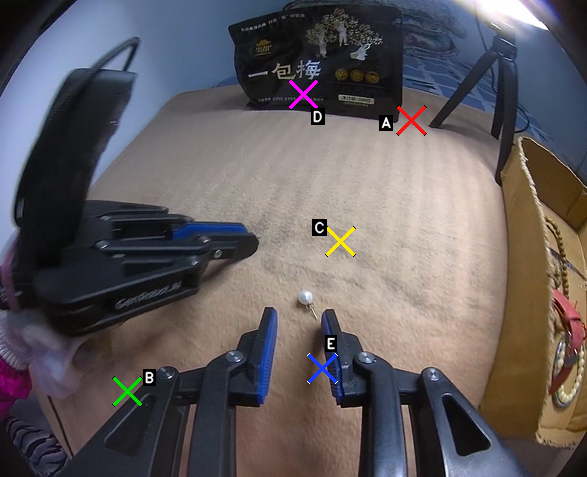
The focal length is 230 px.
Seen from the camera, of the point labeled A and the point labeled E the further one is the point labeled A.
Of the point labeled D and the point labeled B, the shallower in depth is the point labeled B.
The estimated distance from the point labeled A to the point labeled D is 15.2 centimeters.
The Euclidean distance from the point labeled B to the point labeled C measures 21.4 centimeters.
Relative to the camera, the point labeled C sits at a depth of 15.9 centimeters.
